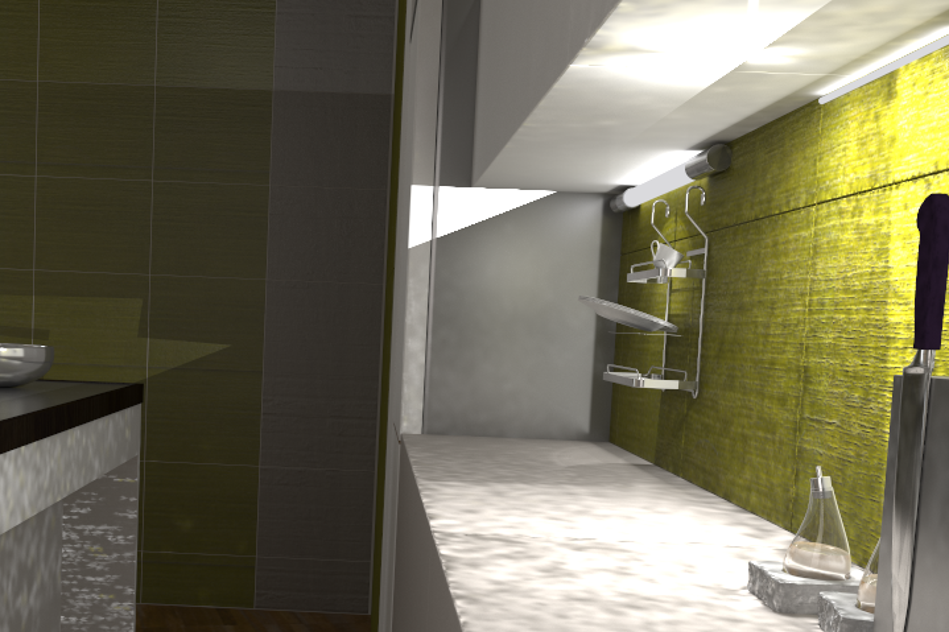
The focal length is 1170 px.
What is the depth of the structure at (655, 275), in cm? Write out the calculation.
Edge pixels: (692, 183), (657, 390)
Real span ≈ 36.3 cm
Span in pixels = √((692 − 657)² + (390 − 183)²) = 210 px
Distance from the camera = focal length × real span ÷ span in pixels = 1170 × 36.3 ÷ 210 = 202.2 cm
